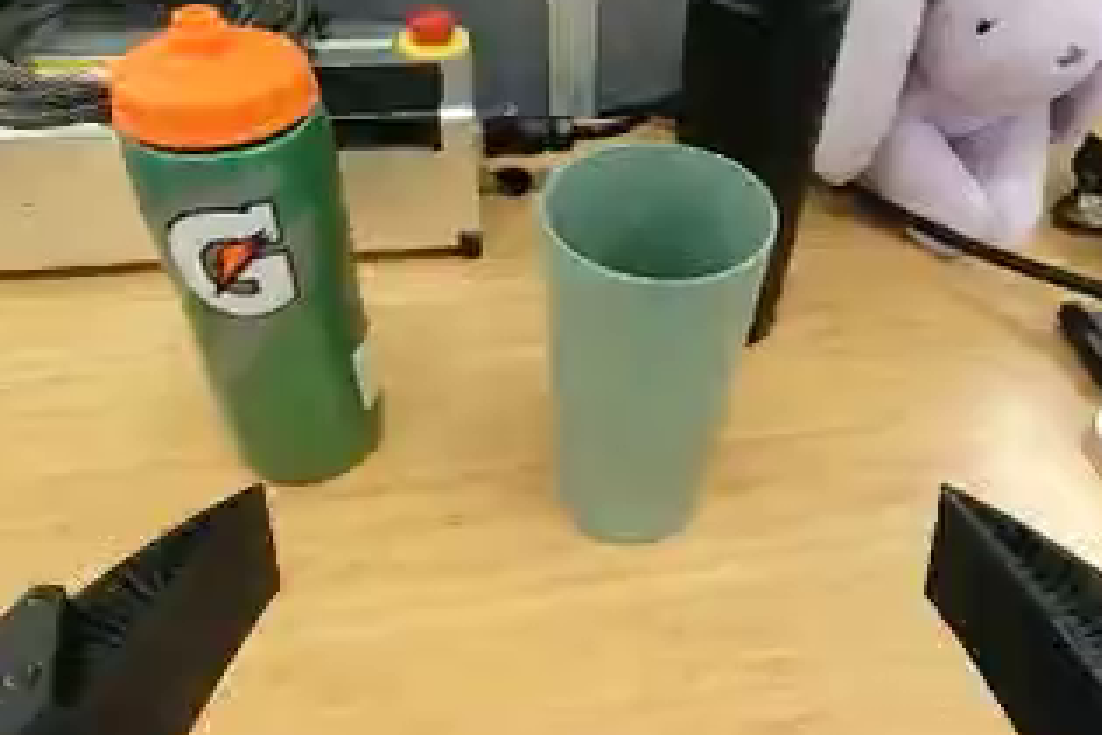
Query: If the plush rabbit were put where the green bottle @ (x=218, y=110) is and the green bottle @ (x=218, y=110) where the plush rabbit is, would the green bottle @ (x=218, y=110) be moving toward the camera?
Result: No.
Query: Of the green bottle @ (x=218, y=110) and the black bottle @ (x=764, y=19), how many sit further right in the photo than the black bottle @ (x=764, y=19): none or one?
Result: None.
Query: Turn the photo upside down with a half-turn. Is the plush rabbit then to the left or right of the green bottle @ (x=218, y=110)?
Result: Left.
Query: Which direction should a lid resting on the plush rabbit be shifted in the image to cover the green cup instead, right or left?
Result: Left.
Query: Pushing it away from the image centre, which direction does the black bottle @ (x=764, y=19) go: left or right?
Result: Right.
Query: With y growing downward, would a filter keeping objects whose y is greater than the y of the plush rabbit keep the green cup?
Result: Yes.
